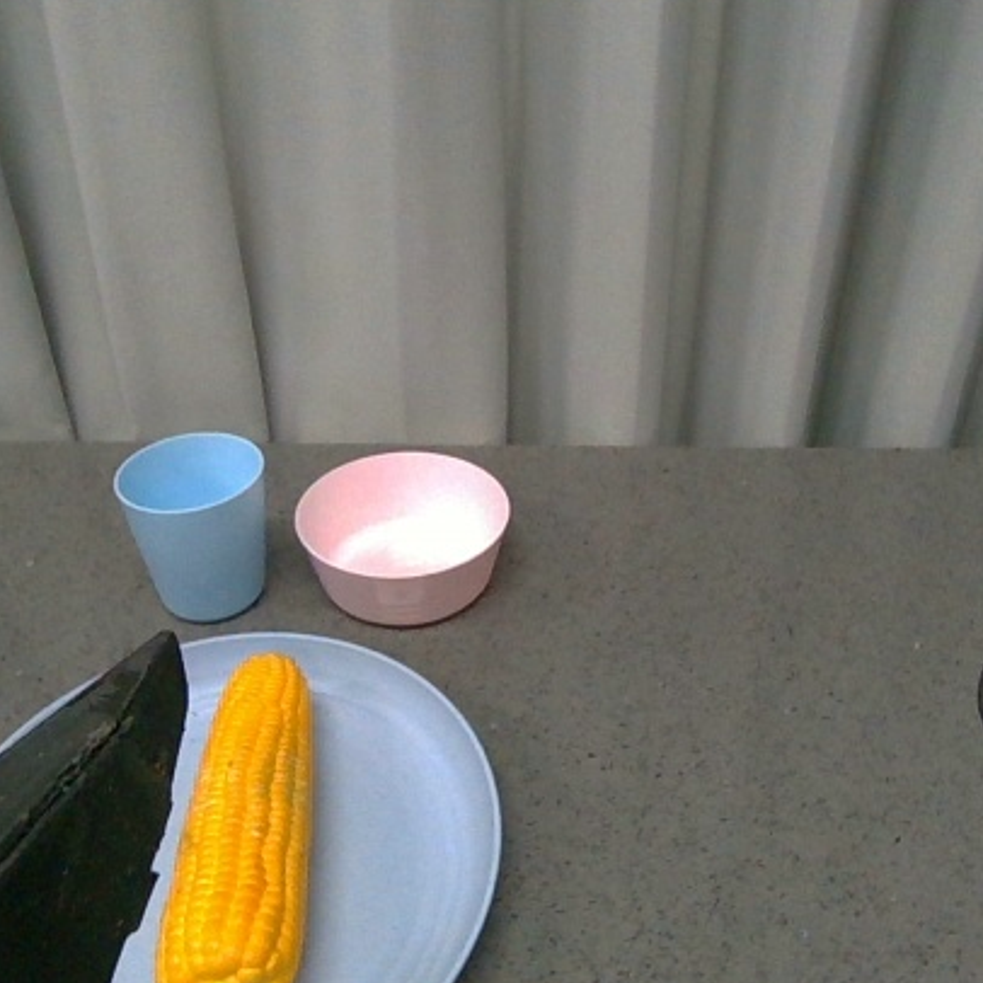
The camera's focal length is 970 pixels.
(1) How wide does the blue cup measure, in mm? Roughly is fine.
Solution: 68
(2) Is the corn nearer to the camera than the pink bowl, or the other way round?
Solution: corn
(3) The blue cup or the pale blue plate: which one is farther away from the camera?
Solution: blue cup
(4) Estimate the actual length of the blue cup. Measure in mm. Roughly is fine.
Solution: 103
